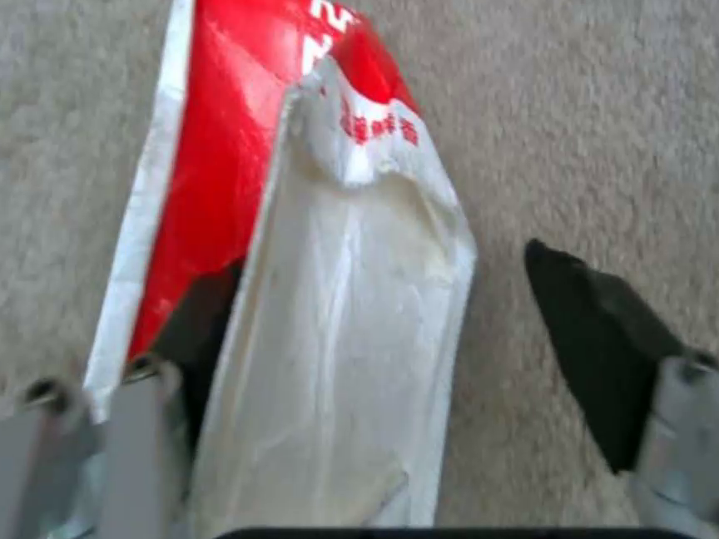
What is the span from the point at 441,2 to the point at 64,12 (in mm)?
122

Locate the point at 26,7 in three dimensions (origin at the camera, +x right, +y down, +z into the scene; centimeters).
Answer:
(-10.2, -6.0, 12.7)

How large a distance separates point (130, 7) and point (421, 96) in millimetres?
99

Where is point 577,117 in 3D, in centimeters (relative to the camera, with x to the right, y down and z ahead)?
(7.5, -3.9, 13.6)

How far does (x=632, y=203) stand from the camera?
0.135 metres

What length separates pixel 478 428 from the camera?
0.123m

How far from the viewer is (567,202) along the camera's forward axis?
0.133 meters

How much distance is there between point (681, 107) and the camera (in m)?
0.141

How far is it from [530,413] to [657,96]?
0.322 feet

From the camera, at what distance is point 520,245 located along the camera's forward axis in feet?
0.426

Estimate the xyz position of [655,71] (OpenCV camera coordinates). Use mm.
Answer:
(107, -54, 141)

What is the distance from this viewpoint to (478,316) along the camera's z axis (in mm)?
127

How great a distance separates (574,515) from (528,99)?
0.102 m

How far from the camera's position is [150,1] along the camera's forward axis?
13.4cm

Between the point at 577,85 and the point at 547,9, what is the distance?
0.023 m

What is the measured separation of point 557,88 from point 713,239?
0.068m

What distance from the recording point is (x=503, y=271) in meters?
0.129

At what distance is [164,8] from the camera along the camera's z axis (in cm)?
13.4
